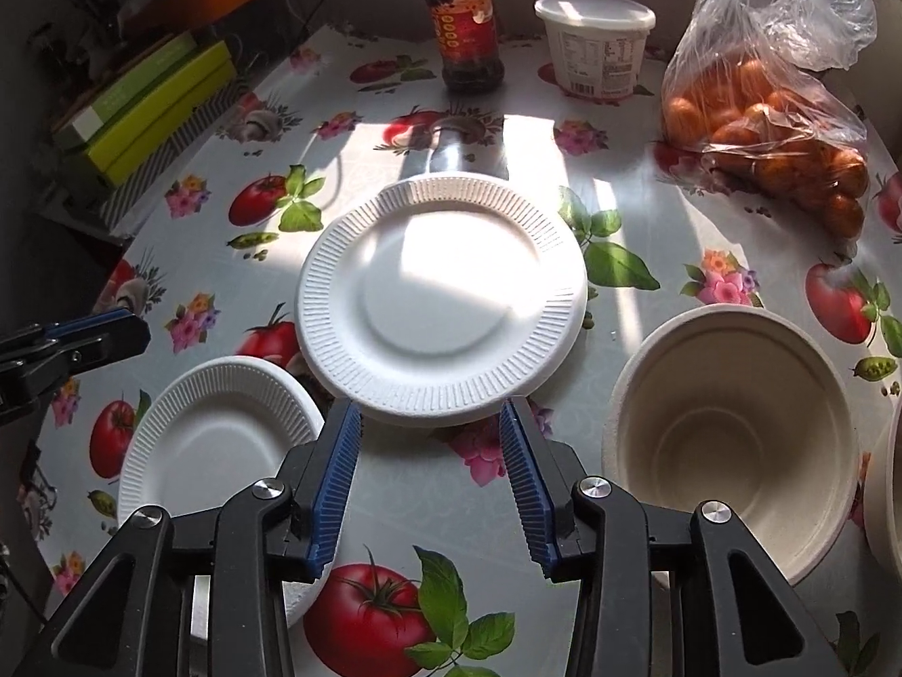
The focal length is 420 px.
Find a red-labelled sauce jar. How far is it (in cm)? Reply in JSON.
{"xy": [465, 30], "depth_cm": 33.4}
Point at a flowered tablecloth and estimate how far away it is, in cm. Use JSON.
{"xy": [495, 518], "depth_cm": 17.8}
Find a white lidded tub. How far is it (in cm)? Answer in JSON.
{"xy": [597, 43], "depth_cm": 29.7}
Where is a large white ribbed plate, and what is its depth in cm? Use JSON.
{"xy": [441, 301], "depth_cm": 25.3}
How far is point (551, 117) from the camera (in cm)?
34.7
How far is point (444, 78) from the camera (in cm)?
39.9
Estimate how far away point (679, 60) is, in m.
0.244
